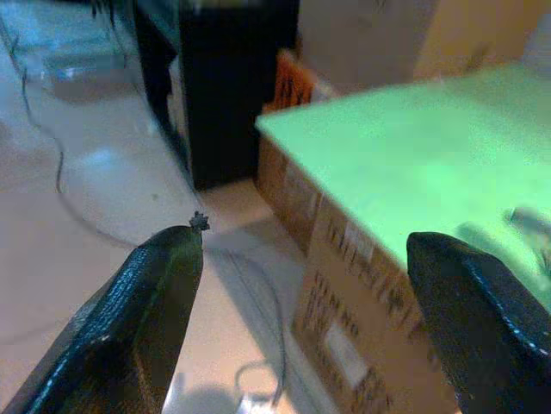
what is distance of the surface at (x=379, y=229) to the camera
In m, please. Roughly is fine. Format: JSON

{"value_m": 0.32}

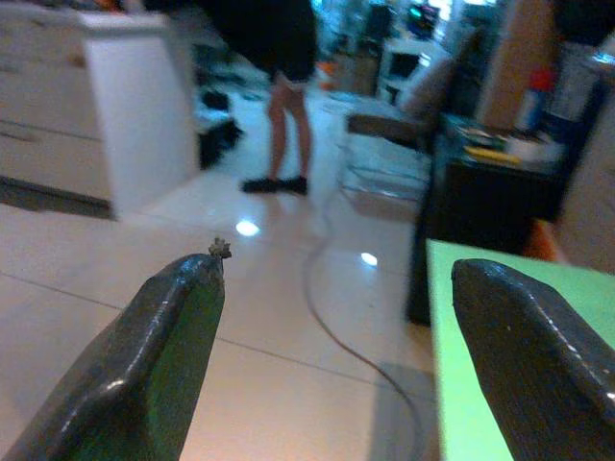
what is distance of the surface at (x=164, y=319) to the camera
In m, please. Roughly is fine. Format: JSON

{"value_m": 0.07}

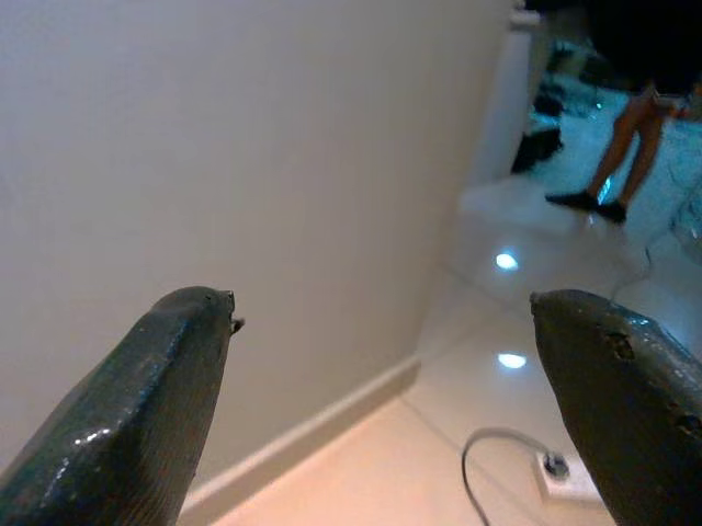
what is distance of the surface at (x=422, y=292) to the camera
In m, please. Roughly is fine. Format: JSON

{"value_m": 0.89}

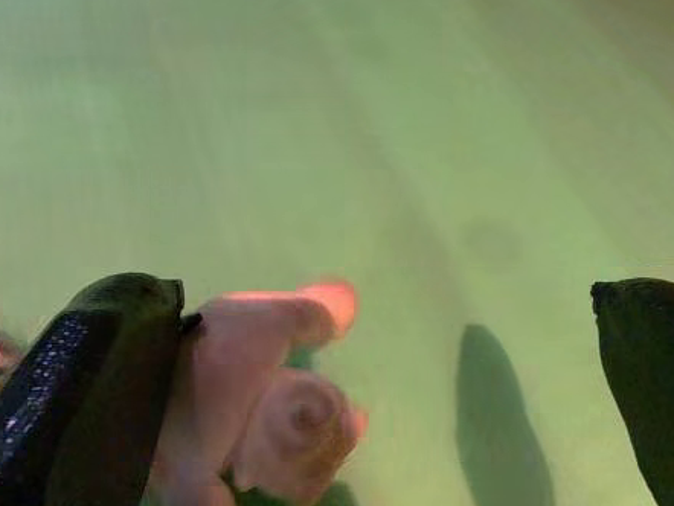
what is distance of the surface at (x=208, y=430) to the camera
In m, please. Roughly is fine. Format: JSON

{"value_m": 0.10}

